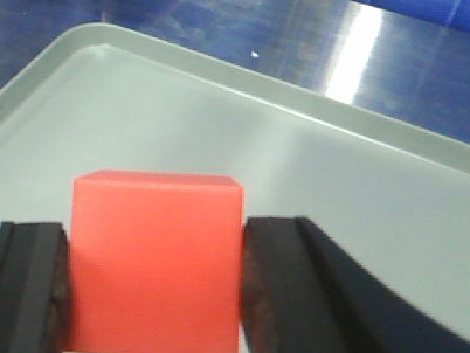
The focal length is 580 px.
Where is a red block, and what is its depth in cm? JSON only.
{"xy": [154, 237], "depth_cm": 10.6}
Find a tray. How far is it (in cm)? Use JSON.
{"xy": [427, 208], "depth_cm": 33.2}
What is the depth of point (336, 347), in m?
0.08
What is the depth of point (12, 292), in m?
0.09
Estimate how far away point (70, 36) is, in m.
0.43
